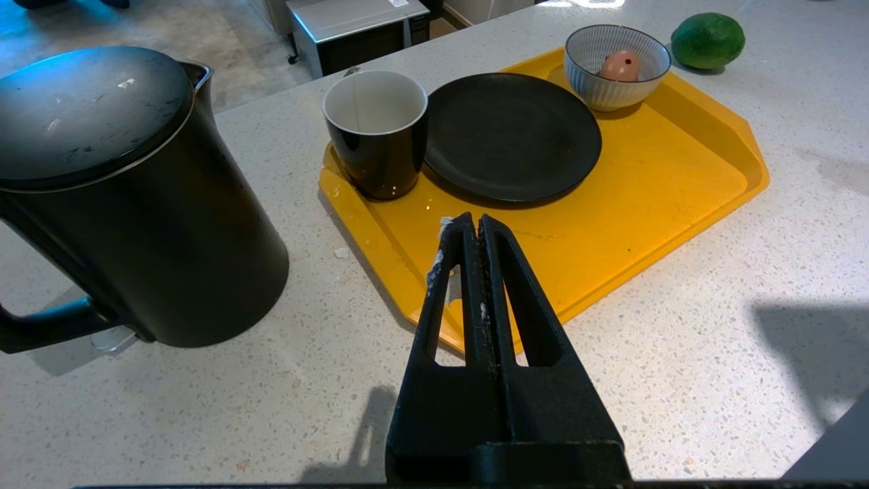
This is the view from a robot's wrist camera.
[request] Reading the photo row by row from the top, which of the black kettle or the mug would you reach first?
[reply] The mug.
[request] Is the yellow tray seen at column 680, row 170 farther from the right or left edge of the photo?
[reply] Left.
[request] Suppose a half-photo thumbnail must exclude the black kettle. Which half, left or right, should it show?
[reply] Right.
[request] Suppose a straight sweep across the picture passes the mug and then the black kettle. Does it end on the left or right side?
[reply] Left.
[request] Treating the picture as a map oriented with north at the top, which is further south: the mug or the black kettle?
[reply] The black kettle.
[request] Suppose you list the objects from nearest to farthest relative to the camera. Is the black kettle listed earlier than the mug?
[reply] Yes.
